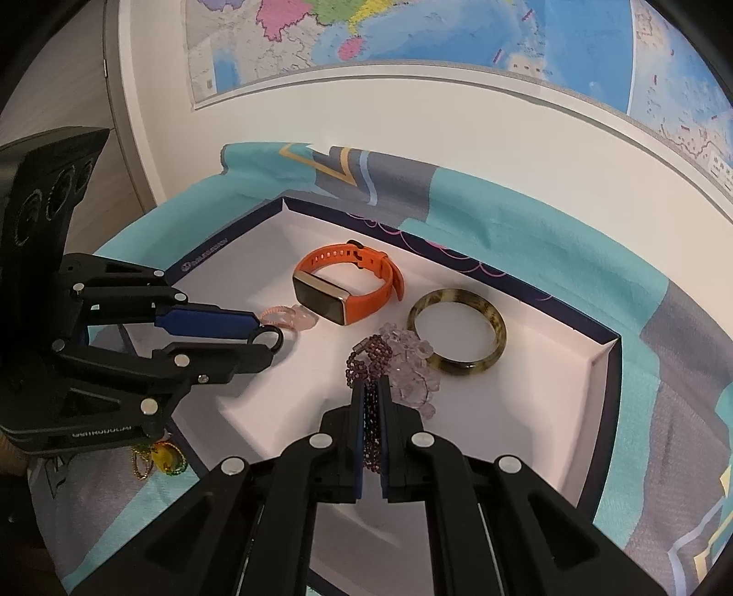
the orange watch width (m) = 0.066
